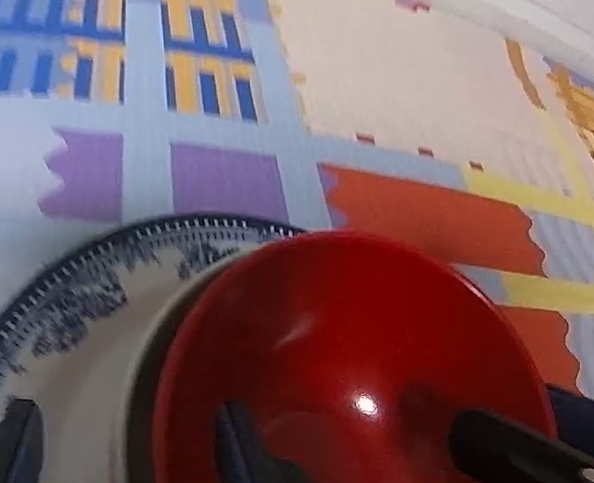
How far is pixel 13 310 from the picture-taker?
0.170m

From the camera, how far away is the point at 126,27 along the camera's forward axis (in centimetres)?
32.3

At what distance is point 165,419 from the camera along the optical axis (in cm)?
10.8

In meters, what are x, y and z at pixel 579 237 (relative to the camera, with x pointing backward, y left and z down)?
(-0.406, -0.236, -0.007)

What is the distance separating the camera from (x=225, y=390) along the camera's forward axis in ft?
0.500

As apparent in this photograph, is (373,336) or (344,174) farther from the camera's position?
(344,174)

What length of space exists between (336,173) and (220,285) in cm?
19.6

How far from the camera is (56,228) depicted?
0.226 m

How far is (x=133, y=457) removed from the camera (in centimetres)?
10.5

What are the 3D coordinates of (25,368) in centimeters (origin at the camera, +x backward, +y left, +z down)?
(-16.4, 9.1, 4.3)

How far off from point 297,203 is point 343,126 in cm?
8.2

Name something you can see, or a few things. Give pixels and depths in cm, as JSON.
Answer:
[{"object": "white bowl", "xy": [100, 384], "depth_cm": 17.8}]

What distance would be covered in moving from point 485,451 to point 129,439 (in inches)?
3.58

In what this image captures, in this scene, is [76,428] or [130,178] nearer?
[76,428]

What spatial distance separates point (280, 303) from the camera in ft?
0.524

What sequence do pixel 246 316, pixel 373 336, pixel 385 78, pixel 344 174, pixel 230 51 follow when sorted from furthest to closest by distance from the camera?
pixel 385 78 → pixel 230 51 → pixel 344 174 → pixel 373 336 → pixel 246 316

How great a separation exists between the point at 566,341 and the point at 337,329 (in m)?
0.236

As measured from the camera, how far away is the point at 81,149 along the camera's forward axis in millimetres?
256
